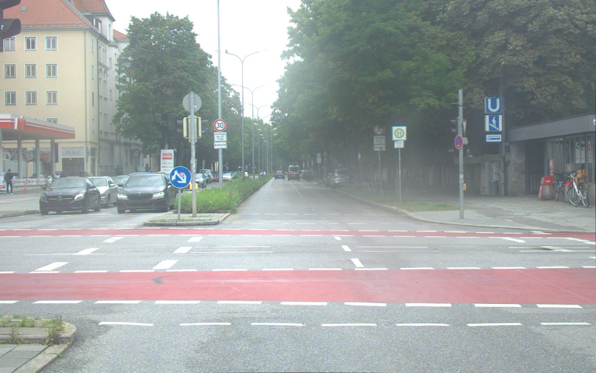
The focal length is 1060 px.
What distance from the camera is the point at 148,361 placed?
839 cm

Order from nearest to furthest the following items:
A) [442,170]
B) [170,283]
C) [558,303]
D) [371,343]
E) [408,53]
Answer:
[371,343] → [558,303] → [170,283] → [408,53] → [442,170]

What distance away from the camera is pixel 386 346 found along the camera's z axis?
9.16 m

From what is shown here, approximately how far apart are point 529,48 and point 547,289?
33.5m

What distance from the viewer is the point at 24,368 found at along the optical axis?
7813mm

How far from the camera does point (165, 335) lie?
9615 millimetres

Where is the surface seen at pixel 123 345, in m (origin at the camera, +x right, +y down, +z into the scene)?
(-1.48, 1.39, 9.13)

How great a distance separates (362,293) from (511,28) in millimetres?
35678

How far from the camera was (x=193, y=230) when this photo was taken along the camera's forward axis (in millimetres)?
25463

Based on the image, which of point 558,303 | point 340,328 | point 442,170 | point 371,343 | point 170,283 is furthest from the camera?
point 442,170

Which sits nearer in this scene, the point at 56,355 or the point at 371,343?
the point at 56,355

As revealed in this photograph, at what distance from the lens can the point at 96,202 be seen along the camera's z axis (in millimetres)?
40124

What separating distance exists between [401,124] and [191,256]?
1246 inches

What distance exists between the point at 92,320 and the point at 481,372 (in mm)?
4182

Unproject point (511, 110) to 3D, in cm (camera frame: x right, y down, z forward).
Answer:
(950, -316, 4696)

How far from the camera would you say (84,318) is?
1066cm

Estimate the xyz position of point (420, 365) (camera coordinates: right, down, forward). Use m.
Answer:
(0.97, 1.41, 8.30)

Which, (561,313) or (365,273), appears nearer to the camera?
(561,313)

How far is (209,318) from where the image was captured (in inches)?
423

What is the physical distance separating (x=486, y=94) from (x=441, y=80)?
2.87 m

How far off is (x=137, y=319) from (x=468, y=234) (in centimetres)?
1507

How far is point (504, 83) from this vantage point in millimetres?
48618

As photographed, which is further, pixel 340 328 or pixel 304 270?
pixel 304 270
